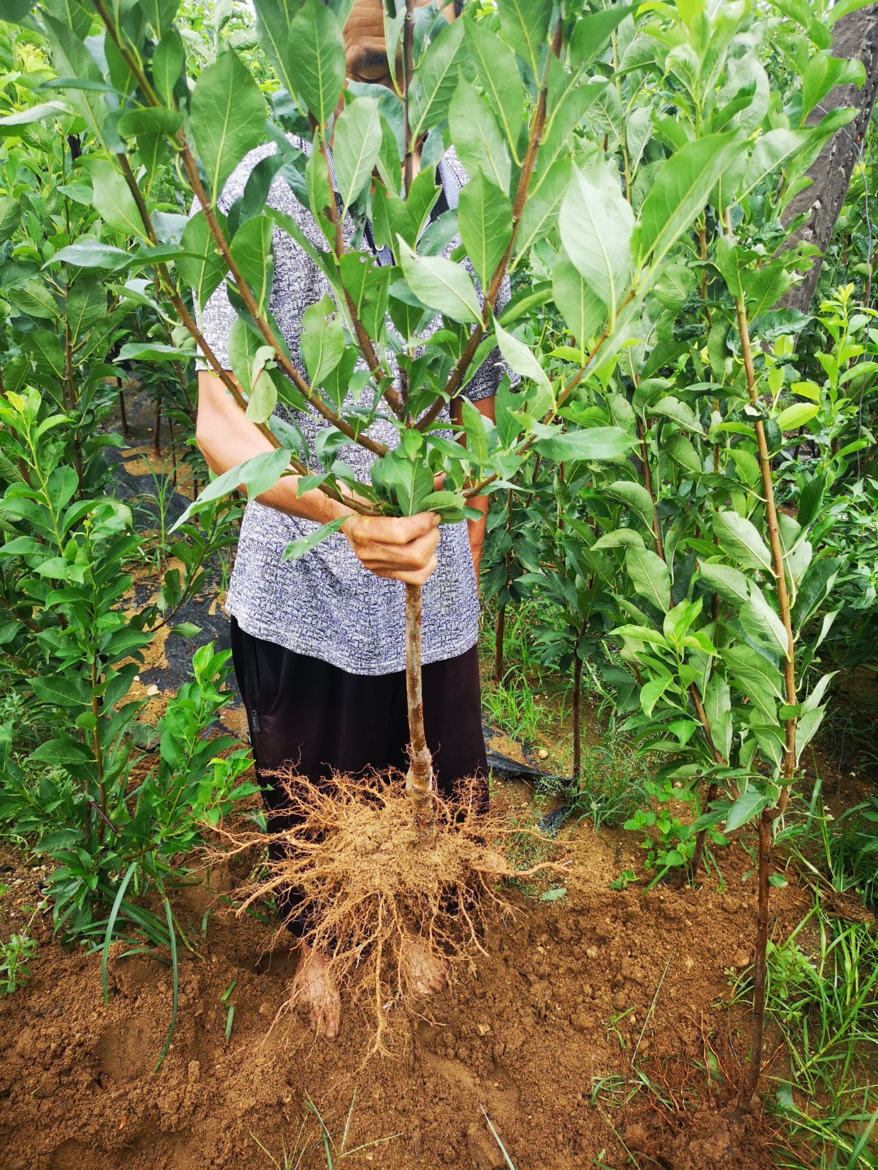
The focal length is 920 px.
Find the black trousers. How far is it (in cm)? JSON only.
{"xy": [349, 725], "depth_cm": 144.8}
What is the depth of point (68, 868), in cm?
135.7
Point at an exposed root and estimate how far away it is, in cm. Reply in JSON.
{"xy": [386, 882], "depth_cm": 125.4}
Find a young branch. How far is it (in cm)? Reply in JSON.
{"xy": [506, 256], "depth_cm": 81.1}
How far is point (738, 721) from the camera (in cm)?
120.0
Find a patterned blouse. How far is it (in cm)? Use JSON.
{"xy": [334, 571], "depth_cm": 133.1}
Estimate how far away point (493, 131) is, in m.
0.768
